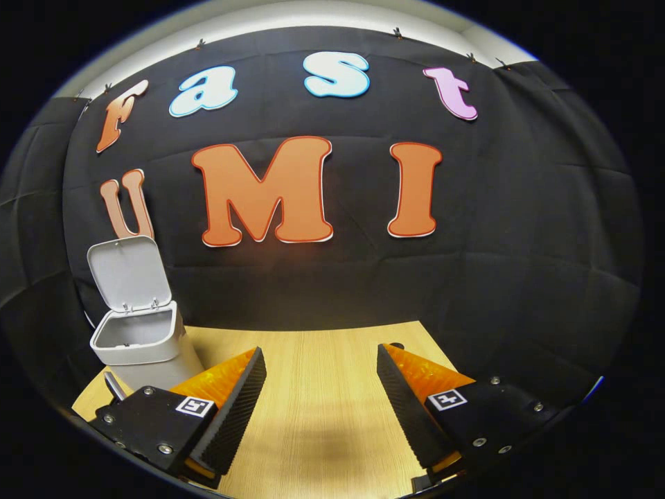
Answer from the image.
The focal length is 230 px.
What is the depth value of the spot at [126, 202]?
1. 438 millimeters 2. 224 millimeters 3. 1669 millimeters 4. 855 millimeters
1
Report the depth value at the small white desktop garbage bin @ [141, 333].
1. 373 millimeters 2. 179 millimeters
1
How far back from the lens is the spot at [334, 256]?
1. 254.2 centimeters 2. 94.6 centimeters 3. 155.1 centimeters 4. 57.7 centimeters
4
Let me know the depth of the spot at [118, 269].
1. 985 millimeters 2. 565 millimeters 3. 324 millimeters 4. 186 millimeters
3
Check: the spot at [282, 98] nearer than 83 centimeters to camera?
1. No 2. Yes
2
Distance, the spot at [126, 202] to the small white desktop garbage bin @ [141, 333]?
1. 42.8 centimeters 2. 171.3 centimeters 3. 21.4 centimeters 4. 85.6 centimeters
1
